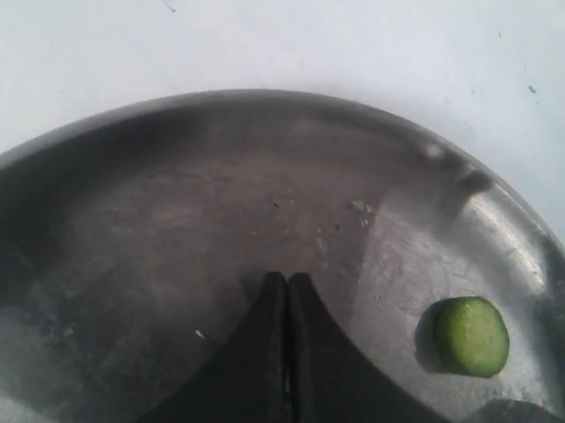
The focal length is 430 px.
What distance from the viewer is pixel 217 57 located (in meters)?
0.131

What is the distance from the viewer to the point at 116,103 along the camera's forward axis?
116 millimetres

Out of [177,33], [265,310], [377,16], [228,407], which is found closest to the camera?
[228,407]

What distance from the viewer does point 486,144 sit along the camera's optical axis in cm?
16.5

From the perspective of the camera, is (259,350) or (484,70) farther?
(484,70)

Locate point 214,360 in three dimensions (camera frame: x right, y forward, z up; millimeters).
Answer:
(-12, 77, -30)

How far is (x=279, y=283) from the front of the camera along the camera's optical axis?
10.9 centimetres

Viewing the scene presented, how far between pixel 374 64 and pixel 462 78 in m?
0.040

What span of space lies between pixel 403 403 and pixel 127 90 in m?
0.099

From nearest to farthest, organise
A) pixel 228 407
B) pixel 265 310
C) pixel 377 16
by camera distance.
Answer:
pixel 228 407 < pixel 265 310 < pixel 377 16

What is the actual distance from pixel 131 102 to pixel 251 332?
70 millimetres

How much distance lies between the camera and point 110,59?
0.119 metres

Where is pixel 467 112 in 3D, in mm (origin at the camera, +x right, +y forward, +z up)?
(70, 165, 30)

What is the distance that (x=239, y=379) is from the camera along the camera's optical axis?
0.231ft

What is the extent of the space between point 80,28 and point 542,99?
176mm

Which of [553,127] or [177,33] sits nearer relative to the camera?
[177,33]

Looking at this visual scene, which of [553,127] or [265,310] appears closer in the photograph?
[265,310]

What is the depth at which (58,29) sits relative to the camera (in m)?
0.116

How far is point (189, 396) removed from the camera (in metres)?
0.065

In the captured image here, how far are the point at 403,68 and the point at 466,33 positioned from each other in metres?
0.039

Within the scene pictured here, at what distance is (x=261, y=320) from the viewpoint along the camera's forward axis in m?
0.091

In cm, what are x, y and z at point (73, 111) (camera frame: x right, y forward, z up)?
(-5.3, 11.2, 2.1)
